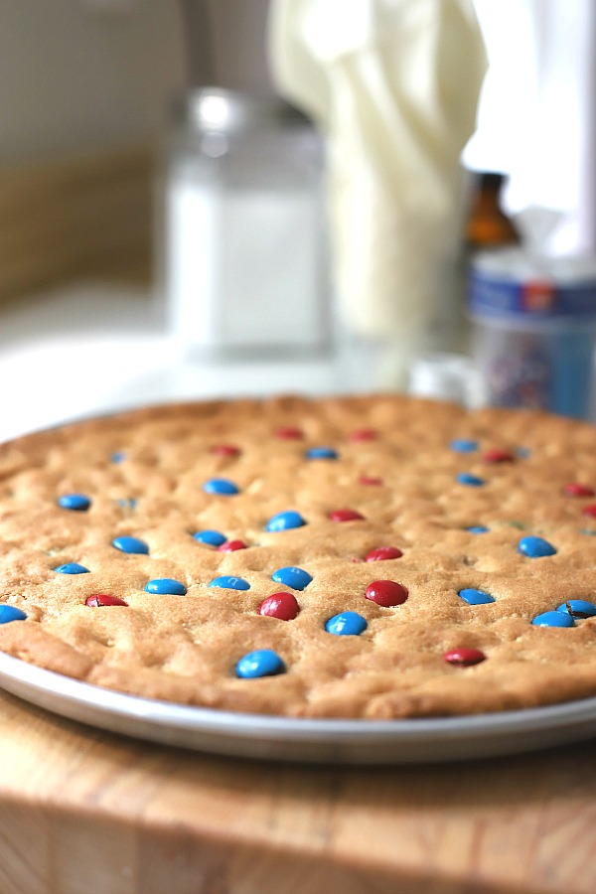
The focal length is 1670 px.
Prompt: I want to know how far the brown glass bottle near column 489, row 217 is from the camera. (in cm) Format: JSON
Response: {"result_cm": 105.0}

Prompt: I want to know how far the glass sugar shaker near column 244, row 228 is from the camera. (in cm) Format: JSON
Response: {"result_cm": 103.8}

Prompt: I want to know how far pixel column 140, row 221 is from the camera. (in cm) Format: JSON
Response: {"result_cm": 136.0}

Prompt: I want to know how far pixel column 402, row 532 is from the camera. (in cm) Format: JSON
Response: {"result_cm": 75.8}

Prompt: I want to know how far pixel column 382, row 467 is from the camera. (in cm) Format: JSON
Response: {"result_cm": 82.6}

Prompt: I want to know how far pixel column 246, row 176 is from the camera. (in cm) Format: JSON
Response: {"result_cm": 104.5}

